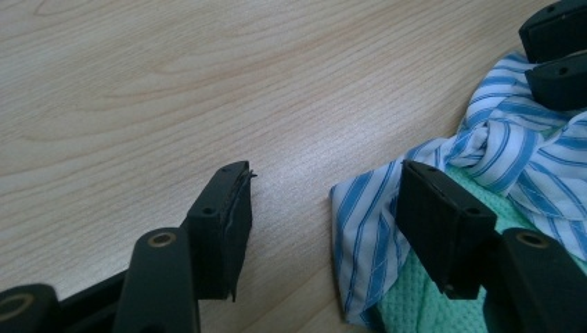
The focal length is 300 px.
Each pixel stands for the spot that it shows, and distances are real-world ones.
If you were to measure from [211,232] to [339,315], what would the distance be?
6.3cm

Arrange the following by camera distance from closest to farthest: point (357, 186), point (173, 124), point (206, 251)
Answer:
point (206, 251) < point (357, 186) < point (173, 124)

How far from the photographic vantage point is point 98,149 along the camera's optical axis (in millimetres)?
112

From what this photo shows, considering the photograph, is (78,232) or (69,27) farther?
(69,27)

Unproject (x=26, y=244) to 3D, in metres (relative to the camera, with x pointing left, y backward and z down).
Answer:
(0.090, -0.100, 0.026)

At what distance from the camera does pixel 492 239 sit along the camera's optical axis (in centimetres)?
6.5

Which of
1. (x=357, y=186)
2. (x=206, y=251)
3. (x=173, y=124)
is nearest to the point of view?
(x=206, y=251)

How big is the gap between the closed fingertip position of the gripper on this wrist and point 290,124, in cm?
2.9

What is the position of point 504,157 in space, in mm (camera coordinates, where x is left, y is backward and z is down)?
(-74, -104, -3)

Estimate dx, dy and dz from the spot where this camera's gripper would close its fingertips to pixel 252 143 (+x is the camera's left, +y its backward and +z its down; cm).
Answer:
(2.6, -0.6, -1.7)

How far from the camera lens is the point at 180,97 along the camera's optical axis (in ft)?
0.40

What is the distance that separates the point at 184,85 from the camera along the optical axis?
124mm

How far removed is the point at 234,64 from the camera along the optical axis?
0.424 feet

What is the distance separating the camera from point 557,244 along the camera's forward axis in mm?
60

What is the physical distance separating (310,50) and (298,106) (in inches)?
1.14

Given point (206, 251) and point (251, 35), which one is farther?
point (251, 35)

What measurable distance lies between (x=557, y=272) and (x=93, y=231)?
127 mm

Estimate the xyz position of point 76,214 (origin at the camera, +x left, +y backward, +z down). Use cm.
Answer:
(7.6, -10.5, 1.7)

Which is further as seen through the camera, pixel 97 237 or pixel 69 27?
pixel 69 27

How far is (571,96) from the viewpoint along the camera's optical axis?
11.3cm

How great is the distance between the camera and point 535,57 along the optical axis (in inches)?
5.18

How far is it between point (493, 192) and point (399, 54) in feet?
0.25

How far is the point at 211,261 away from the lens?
6.9 cm

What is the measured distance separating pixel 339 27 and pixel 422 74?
4.4 centimetres

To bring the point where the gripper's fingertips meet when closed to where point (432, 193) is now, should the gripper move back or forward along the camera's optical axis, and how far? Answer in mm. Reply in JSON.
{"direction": "back", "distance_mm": 39}

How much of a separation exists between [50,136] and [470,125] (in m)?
0.16

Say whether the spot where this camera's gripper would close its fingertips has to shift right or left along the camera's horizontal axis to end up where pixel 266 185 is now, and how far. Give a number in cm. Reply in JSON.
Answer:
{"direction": "left", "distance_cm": 2.0}
